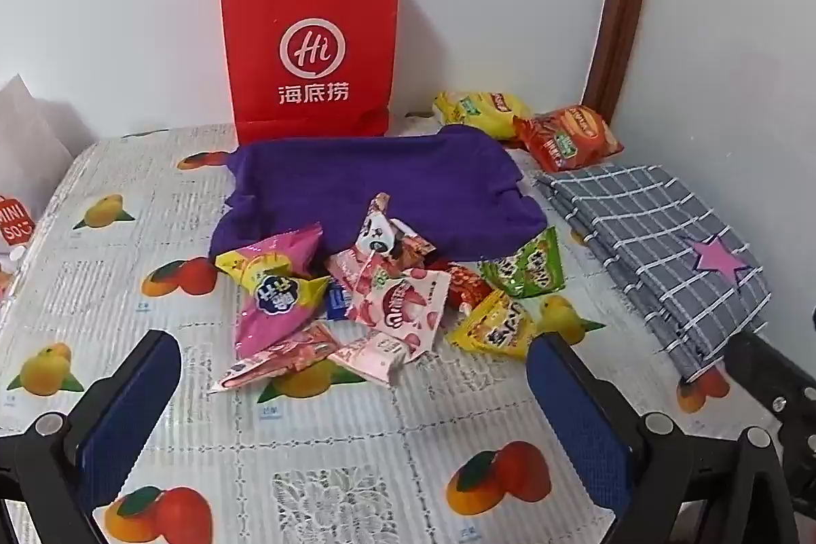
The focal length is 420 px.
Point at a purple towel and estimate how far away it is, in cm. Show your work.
Pixel: (449, 183)
Edge pixels: (235, 188), (520, 194)
Apparent size = sqrt((520 - 235)^2 + (194 - 188)^2) = 285 px
Physical size: about 33.1 cm
Distance from the camera = focal length * physical size / apparent size = 420 * 33.1 / 285 = 48.8 cm
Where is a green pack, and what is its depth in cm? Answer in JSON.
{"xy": [532, 272], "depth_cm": 37.1}
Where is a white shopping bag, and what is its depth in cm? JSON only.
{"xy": [5, 159], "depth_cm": 45.9}
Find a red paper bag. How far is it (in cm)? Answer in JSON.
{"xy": [310, 24], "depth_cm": 48.5}
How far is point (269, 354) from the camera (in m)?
0.298
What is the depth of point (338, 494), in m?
0.237
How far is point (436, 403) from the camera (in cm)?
29.6
